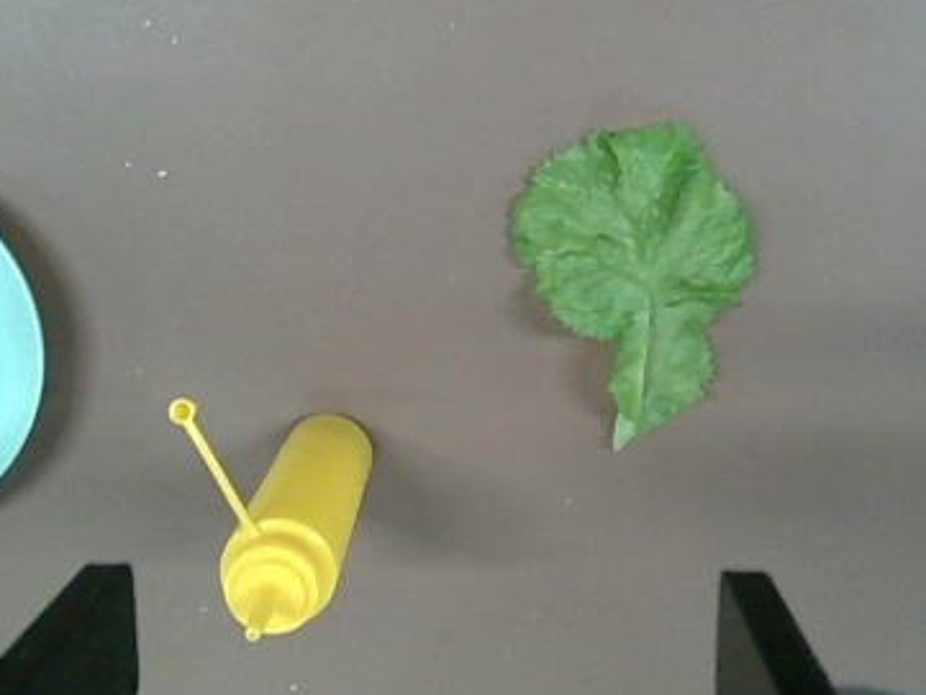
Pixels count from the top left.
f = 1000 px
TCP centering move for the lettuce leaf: 80 millimeters right, then 21 millimeters up
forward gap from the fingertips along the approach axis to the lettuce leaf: 352 millimeters
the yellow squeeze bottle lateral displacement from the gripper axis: 73 millimeters left
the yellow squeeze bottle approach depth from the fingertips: 214 millimeters
